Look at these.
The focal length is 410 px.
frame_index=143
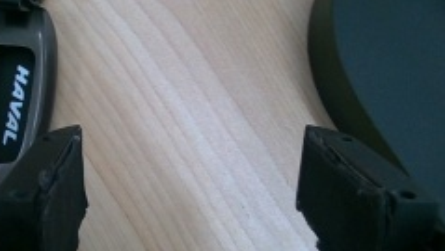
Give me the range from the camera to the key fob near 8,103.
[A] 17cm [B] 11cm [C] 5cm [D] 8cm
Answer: A
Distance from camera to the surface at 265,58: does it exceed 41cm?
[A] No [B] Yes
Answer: A
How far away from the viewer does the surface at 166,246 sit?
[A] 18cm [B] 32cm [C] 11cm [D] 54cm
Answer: A
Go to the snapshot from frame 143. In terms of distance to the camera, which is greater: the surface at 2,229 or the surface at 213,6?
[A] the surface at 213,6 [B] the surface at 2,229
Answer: A
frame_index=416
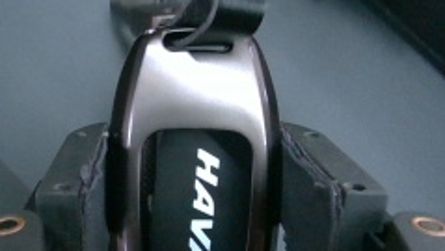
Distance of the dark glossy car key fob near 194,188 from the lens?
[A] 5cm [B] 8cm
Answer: B
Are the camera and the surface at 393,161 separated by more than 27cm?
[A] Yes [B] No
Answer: B
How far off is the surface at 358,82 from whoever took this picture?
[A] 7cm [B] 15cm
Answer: B
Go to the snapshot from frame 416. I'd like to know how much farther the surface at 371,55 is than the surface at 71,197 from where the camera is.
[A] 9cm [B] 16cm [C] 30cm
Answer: A
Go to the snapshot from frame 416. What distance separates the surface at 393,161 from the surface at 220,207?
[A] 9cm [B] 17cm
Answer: A
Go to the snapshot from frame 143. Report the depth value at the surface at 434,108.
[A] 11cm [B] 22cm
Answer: B
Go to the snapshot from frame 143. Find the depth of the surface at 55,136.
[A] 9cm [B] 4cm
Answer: A
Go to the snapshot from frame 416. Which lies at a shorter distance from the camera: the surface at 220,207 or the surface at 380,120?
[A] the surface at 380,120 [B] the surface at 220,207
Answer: B
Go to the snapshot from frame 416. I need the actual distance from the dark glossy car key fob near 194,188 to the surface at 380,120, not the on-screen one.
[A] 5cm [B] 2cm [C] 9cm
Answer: C
